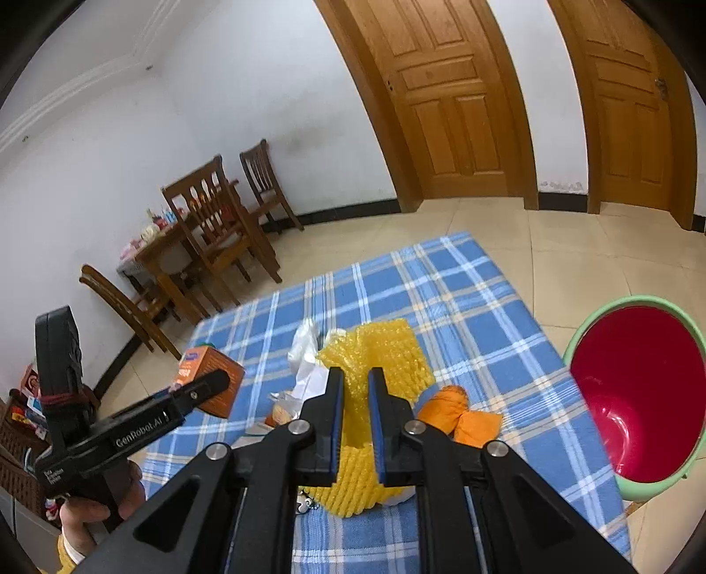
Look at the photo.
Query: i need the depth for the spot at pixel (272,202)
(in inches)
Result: 82.4 inches
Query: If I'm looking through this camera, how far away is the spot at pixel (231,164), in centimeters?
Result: 223.0 centimeters
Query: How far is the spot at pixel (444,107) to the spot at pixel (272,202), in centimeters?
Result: 153.4 centimeters
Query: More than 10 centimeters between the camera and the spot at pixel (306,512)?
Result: yes
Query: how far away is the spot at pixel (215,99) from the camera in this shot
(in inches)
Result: 66.7 inches
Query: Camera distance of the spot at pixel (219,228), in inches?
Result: 53.3 inches
